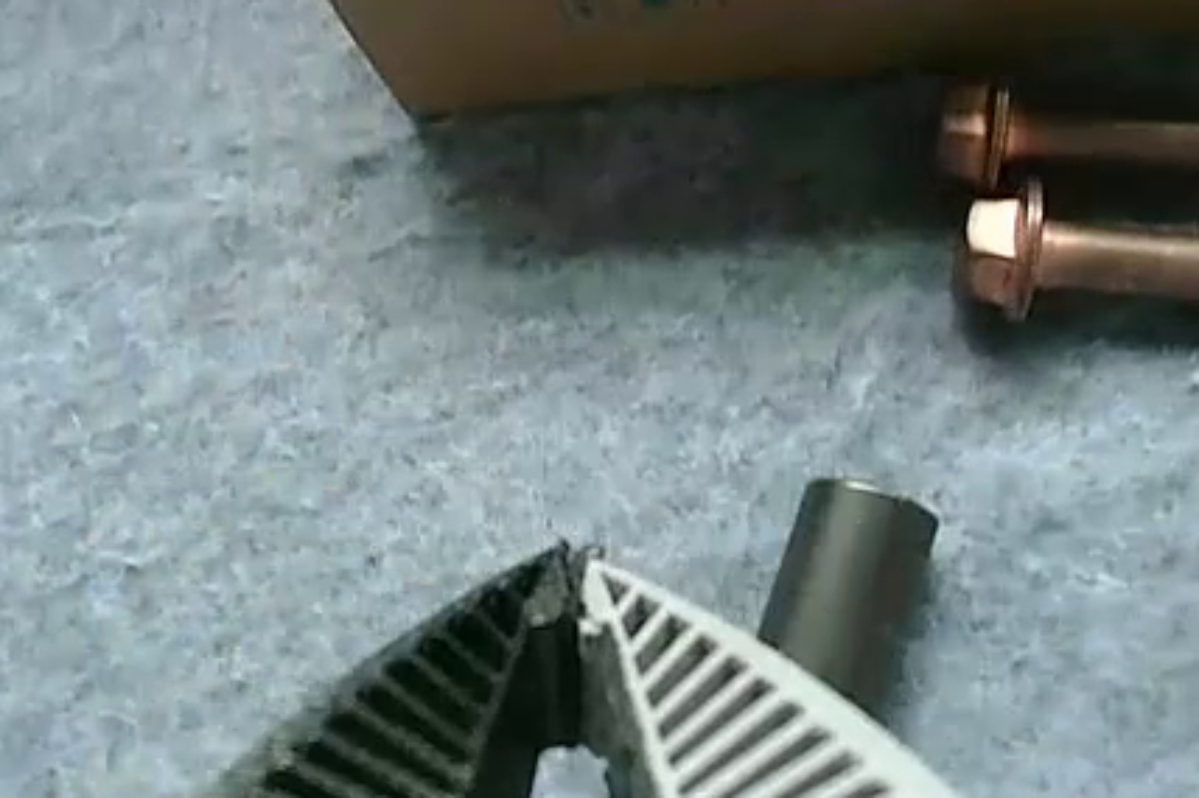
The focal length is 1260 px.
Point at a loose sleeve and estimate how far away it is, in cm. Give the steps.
Location: (847, 586)
Edges: (780, 567), (914, 615)
Apparent span = sqrt((914 - 780)^2 + (615 - 567)^2) = 142 px
Physical span: about 1.7 cm
Distance from the camera = focal length * physical span / apparent span = 1260 * 1.7 / 142 = 15.1 cm
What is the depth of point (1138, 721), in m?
0.157
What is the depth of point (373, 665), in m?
0.107
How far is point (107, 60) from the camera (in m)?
0.225
